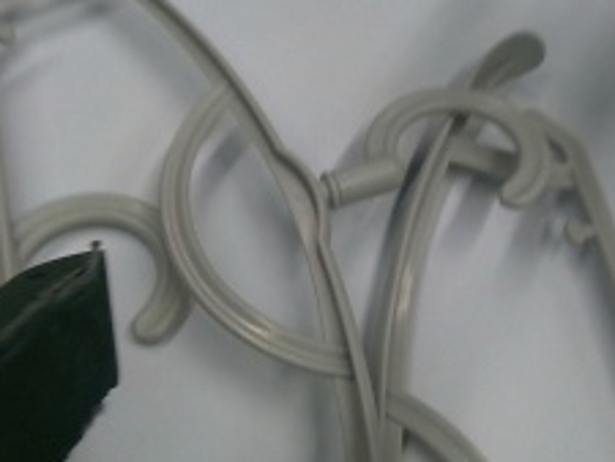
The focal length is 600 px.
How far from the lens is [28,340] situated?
0.069 meters

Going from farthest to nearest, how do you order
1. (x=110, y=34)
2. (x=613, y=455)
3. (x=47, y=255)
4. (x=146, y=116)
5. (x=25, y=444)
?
1. (x=110, y=34)
2. (x=146, y=116)
3. (x=47, y=255)
4. (x=613, y=455)
5. (x=25, y=444)

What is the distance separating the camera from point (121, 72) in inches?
10.39

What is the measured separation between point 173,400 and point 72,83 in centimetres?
15.0

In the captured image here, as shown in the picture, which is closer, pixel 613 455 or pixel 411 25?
pixel 613 455

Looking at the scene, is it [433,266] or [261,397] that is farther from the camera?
[433,266]

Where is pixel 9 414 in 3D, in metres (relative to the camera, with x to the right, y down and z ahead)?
(-0.032, 0.020, 0.066)

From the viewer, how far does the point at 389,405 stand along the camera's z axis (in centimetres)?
17.9

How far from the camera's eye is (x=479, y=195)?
9.17 inches

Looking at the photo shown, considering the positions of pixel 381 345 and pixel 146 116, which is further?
pixel 146 116

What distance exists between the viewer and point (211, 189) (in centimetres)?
22.9

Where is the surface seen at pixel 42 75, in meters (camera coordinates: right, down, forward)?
(-0.113, -0.067, 0.261)

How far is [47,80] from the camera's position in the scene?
0.849 ft

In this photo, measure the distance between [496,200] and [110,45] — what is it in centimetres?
18.4

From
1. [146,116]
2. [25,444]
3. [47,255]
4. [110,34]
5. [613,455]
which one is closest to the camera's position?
[25,444]

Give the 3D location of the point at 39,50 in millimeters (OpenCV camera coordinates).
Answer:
(-118, -80, 270)

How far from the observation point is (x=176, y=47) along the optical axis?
27.5 centimetres

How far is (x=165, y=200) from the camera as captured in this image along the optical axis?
21.5 cm

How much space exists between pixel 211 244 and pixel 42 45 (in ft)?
0.441

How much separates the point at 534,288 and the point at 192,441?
12.7 centimetres

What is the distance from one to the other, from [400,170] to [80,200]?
0.118 m

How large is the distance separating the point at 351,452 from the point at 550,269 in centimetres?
10.1

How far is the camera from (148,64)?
0.878ft
